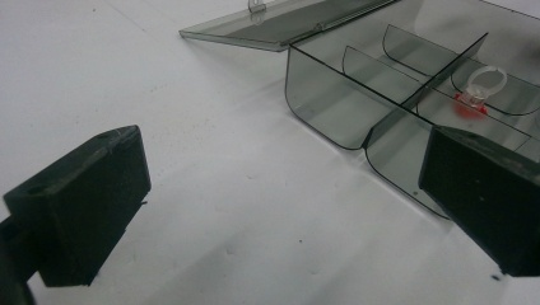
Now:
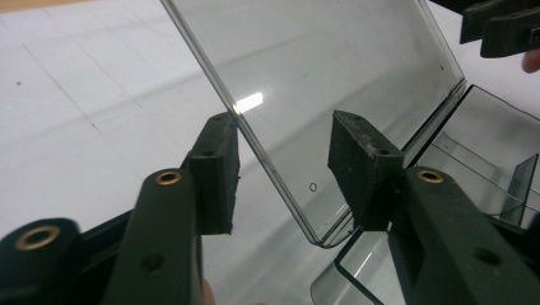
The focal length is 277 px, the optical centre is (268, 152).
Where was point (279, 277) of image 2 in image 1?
[267, 99]
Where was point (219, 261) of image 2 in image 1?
[227, 90]
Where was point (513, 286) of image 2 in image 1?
on the gripper
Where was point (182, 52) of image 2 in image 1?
out of view
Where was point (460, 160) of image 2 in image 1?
[427, 51]
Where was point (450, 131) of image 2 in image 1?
[422, 35]
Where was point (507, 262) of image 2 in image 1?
on the gripper
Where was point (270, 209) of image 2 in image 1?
[264, 70]
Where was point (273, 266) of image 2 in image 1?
[263, 94]
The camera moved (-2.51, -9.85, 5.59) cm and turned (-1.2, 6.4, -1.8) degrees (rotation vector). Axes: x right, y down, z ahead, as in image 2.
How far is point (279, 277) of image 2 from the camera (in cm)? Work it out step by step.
Match in image 1: (267, 99)
Lens distortion: small
With the camera's turn undone = (267, 99) rotated by (1.2, -6.4, 1.8) degrees = (238, 92)
Shift in y = 92 - 277 = -185 px
Pixels from centre = 92 - 152 = -60 px
Depth = (focal length * move down - pixels from centre * move ahead) / shift = (277 * (-9.85) - (-60) * 5.59) / (-185) = (-2728.45 - (-335.4)) / (-185) = -2393.05 / (-185) = 12.9 cm
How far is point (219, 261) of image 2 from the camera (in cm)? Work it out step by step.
Match in image 1: (227, 90)
Lens distortion: small
With the camera's turn undone = (227, 90) rotated by (1.2, -6.4, 1.8) degrees = (197, 81)
Shift in y = 81 - 261 = -180 px
Pixels from centre = 81 - 152 = -71 px
Depth = (focal length * move down - pixels from centre * move ahead) / shift = (277 * (-9.85) - (-71) * 5.59) / (-180) = (-2728.45 - (-396.89)) / (-180) = -2331.56 / (-180) = 13.0 cm
